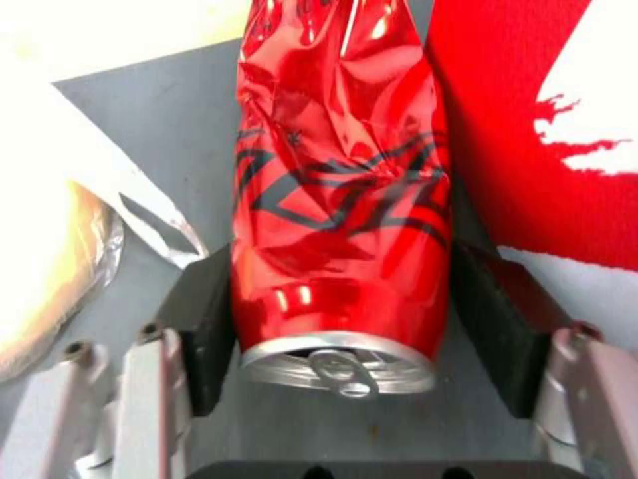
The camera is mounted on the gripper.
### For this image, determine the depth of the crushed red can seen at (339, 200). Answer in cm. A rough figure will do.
Around 9 centimeters.

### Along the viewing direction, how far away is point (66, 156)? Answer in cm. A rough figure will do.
Close to 11 centimeters.

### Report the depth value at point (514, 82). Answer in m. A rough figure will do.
The depth is 0.09 meters.

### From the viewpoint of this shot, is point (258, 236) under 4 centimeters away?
No.

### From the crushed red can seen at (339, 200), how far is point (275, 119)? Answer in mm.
It comes to 33 millimeters.

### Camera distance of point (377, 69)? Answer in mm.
About 109 millimeters.

